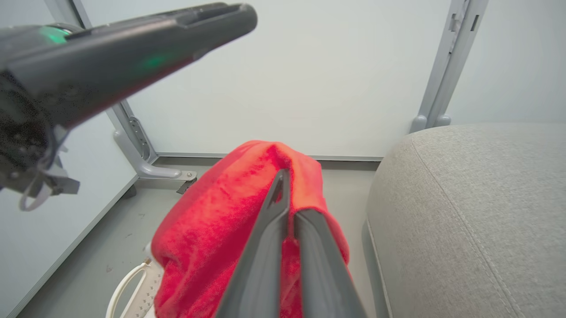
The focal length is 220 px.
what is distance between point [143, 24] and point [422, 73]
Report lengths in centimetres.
About 68.1 centimetres
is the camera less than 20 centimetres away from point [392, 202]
No
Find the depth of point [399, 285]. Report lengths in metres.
About 0.321 metres
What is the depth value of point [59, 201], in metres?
About 0.507 metres
